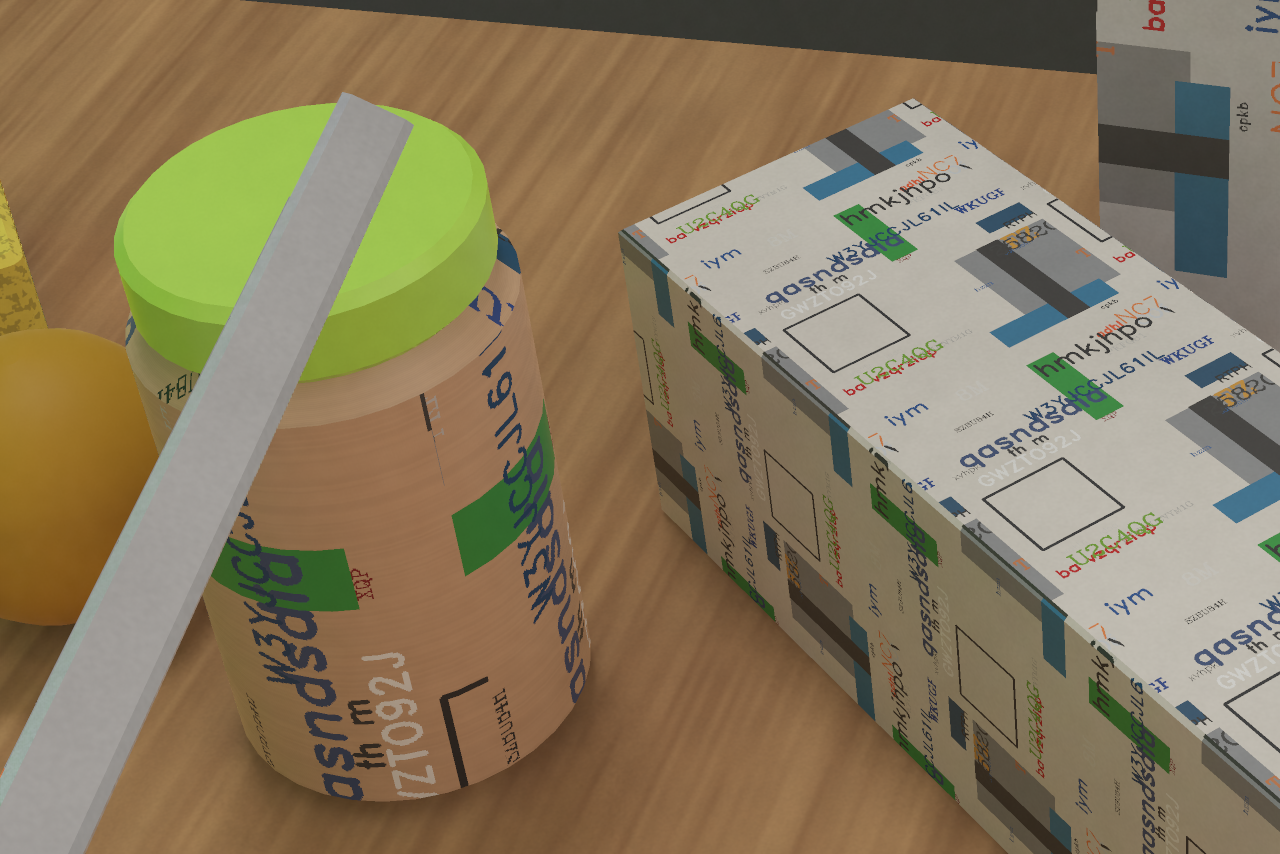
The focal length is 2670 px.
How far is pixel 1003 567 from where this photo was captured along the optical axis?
1.315 feet

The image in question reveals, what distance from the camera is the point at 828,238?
470 mm

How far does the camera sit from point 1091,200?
1.923 feet

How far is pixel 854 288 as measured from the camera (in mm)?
458

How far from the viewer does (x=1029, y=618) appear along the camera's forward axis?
0.400 meters

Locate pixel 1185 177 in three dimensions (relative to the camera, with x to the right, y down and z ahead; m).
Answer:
(0.097, -0.045, 0.476)

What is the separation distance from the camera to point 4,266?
560 millimetres

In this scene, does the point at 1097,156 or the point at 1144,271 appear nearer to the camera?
the point at 1144,271

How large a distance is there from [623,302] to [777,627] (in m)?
0.110

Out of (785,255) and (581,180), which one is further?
(581,180)

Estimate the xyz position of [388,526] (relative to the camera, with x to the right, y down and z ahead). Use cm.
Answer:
(-4.0, 1.6, 42.5)

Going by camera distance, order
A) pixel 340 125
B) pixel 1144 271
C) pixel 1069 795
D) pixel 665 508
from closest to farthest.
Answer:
pixel 340 125 → pixel 1069 795 → pixel 1144 271 → pixel 665 508

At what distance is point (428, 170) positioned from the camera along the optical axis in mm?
425

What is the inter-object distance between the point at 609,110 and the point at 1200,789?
30.5 centimetres

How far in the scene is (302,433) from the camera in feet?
1.351

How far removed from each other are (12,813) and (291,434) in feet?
0.706

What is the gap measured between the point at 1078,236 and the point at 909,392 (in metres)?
0.050
